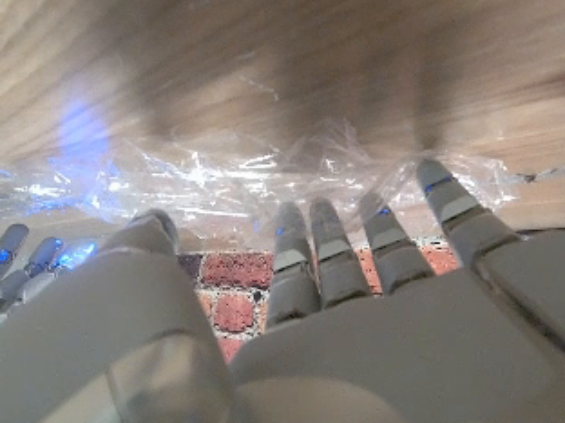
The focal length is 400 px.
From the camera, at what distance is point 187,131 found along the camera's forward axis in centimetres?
16.6

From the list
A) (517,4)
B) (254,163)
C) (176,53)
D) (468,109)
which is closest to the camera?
(517,4)

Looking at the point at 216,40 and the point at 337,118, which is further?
the point at 337,118

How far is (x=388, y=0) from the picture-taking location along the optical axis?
8.9cm

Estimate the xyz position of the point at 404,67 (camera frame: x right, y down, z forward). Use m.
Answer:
(0.036, -0.039, 0.116)

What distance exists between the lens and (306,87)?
12.7cm

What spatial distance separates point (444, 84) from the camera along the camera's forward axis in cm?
12.5

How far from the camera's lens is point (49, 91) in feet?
0.432

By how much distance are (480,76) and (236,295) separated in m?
0.627

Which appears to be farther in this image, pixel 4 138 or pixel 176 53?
pixel 4 138

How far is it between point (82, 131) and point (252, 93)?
81mm

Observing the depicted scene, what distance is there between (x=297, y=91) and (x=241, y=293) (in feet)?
1.957

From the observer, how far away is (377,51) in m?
0.108

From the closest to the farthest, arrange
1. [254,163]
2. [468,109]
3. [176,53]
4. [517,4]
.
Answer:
[517,4], [176,53], [468,109], [254,163]

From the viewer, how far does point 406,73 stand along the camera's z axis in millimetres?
119

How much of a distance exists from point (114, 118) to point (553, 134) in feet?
0.582

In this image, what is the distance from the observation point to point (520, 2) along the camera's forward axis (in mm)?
89

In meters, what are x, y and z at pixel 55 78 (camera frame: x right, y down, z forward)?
(-0.070, -0.038, 0.124)

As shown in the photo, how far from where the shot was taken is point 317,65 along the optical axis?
0.115 meters

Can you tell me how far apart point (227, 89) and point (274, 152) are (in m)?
0.047

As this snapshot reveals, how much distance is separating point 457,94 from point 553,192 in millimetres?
190

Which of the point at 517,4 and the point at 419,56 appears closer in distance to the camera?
the point at 517,4

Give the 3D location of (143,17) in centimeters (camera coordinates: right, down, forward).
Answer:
(-3.3, -4.2, 9.5)
